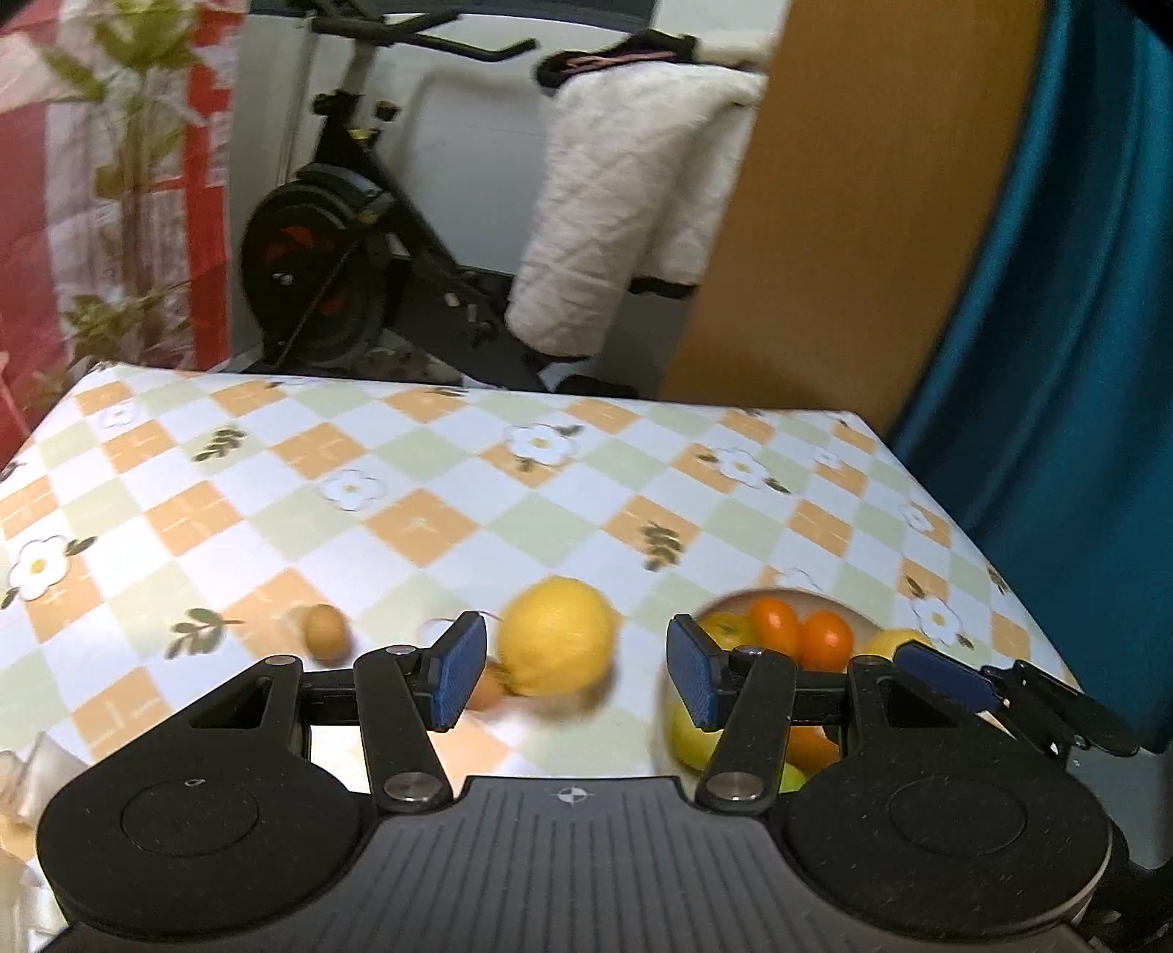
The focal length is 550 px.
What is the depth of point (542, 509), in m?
0.38
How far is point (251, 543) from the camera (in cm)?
29.2
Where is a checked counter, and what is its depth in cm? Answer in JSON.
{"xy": [409, 470], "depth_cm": 37.7}
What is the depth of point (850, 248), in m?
0.54
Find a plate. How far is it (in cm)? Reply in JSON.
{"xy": [807, 595], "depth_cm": 32.2}
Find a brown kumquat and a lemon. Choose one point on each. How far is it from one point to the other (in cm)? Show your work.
Brown kumquat: at (325, 632), depth ≈ 24.2 cm
Lemon: at (559, 635), depth ≈ 24.1 cm
Offset in the image plane ≈ 11.4 cm
Depth offset = 24.2 - 24.1 = 0.1 cm
Total distance = √(offset in the image plane² + depth offset²) = √(11.4² + 0.1²) = 11.4 cm
